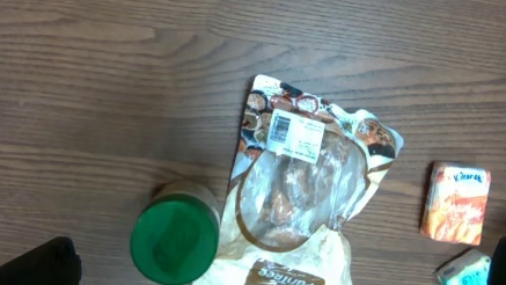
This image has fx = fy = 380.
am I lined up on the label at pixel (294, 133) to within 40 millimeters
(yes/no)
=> no
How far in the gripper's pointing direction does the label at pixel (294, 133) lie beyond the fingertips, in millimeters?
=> That'd be 232 millimeters.
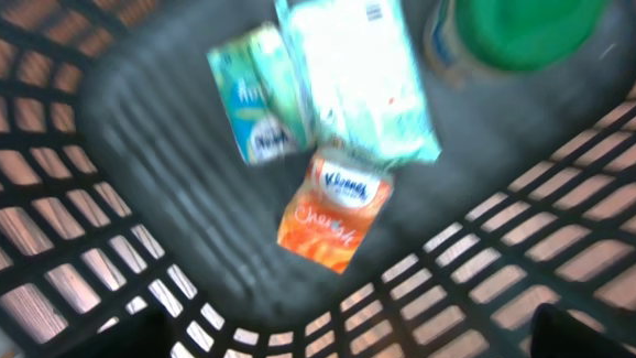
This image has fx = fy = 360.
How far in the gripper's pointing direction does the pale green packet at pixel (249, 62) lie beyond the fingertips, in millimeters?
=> That'd be 165 millimeters.
